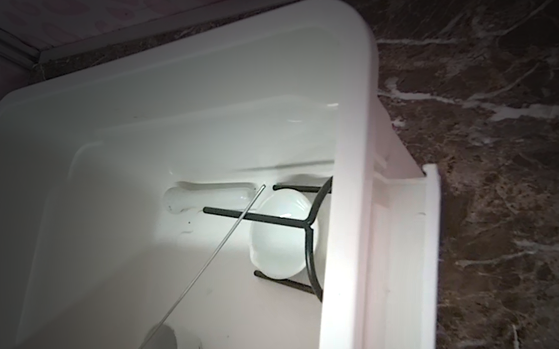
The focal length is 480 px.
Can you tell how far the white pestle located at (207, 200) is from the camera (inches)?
17.5

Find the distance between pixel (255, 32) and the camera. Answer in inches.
9.0

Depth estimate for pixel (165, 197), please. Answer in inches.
18.3

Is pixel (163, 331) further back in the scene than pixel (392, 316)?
Yes.

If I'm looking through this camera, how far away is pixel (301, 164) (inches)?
14.9

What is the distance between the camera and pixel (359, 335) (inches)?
6.7

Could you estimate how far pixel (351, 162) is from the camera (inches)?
7.2

